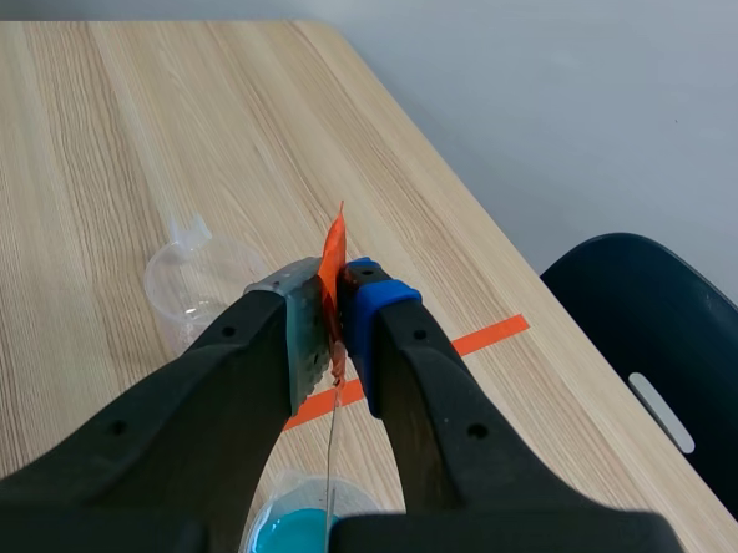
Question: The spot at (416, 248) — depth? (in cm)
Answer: 59.2 centimeters

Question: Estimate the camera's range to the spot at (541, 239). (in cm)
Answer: 118.5 centimeters

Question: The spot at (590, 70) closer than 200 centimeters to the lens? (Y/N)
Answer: Y

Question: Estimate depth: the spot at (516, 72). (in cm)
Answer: 88.5 centimeters

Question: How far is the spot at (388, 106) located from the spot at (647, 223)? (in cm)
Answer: 71.7 centimeters

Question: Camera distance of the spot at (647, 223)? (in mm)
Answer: 1098 millimeters

